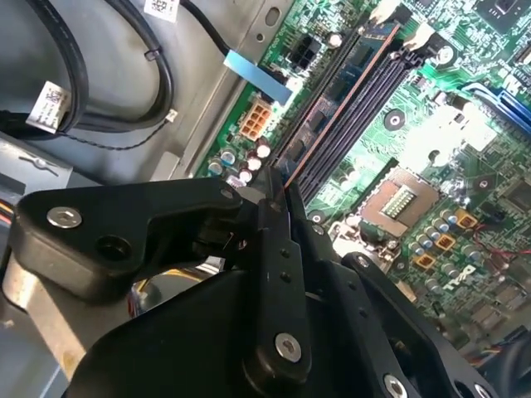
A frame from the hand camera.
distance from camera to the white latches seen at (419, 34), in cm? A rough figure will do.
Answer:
approximately 15 cm
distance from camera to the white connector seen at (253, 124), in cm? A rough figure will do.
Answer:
approximately 17 cm
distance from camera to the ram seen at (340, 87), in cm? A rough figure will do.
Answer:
approximately 17 cm
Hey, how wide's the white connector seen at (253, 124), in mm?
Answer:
approximately 11 mm
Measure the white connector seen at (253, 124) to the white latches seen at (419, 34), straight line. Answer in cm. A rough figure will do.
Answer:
approximately 9 cm
